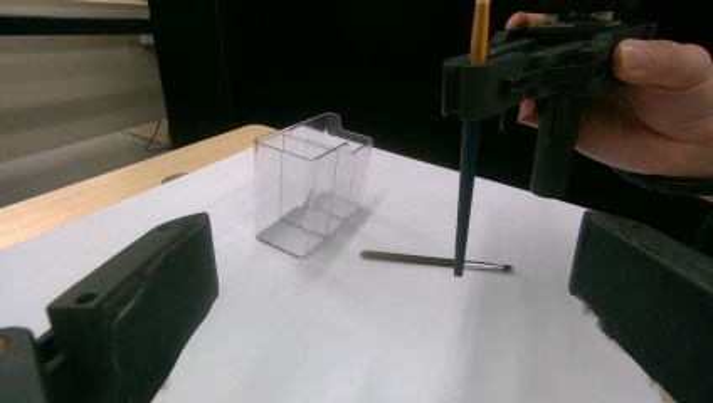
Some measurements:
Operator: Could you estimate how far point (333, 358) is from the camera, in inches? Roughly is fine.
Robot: 10 in
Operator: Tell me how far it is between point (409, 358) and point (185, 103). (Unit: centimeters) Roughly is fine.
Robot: 126 cm
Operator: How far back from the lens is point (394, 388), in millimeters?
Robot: 237 mm
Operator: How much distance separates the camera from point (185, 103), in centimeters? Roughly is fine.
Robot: 126 cm
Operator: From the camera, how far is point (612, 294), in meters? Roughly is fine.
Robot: 0.08 m
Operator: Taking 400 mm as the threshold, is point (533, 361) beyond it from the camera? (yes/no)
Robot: no
